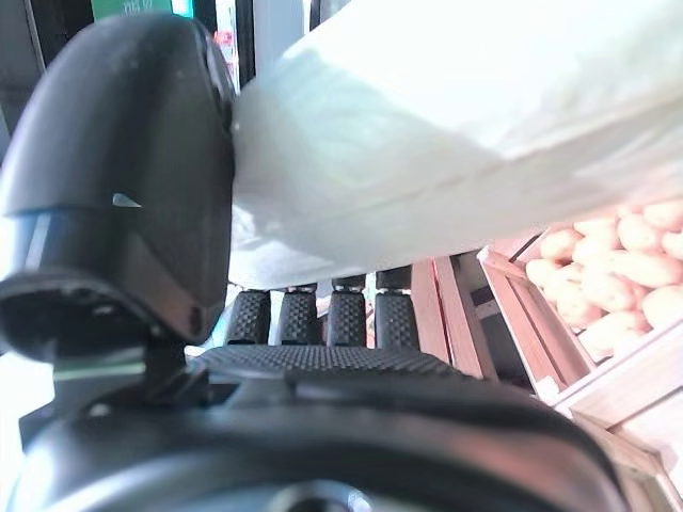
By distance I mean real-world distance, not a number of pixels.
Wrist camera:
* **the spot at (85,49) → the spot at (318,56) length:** 0.05 meters.
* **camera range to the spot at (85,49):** 0.06 meters.
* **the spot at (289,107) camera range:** 0.08 meters.
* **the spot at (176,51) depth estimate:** 0.07 meters.
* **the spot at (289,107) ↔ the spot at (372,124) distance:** 0.02 meters.
